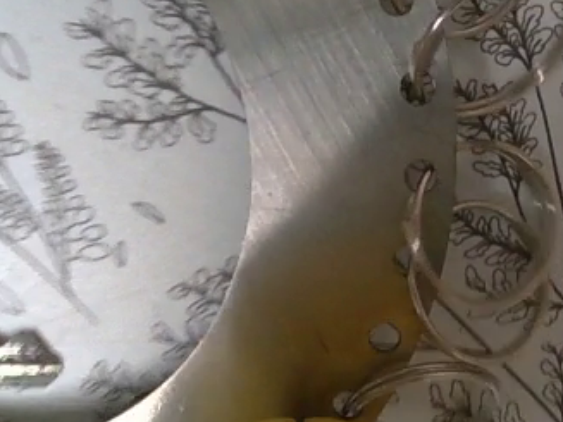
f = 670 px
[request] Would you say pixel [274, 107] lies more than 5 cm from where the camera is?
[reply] Yes
